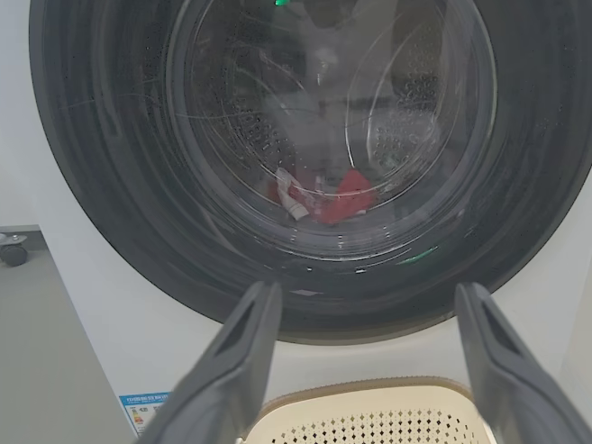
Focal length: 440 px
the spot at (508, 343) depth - 77 millimetres.
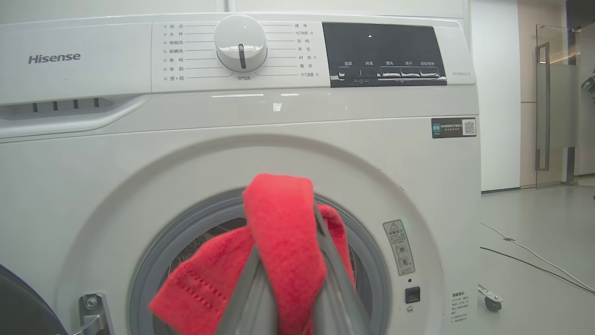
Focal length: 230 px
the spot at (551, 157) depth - 2660 millimetres.
